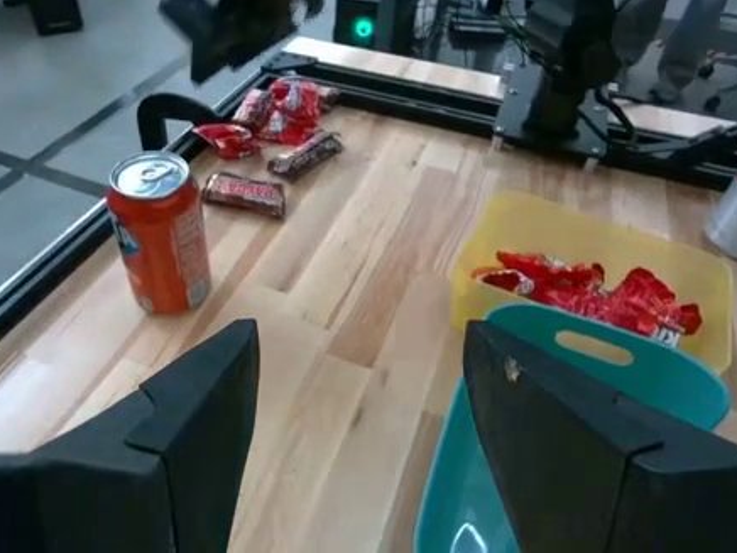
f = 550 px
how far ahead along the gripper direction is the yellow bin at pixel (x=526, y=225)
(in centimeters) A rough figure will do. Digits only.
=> 36
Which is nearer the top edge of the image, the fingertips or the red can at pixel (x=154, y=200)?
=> The red can at pixel (x=154, y=200).
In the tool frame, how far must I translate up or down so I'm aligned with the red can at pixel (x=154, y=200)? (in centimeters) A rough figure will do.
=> down: 4
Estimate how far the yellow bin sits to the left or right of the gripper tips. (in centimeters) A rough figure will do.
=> right: 17
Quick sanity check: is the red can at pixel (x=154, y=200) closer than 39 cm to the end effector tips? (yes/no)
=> Yes.
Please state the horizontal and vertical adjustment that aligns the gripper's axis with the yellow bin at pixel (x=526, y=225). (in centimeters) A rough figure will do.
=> right: 17, then down: 8
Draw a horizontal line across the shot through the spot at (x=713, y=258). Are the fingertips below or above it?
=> Below.
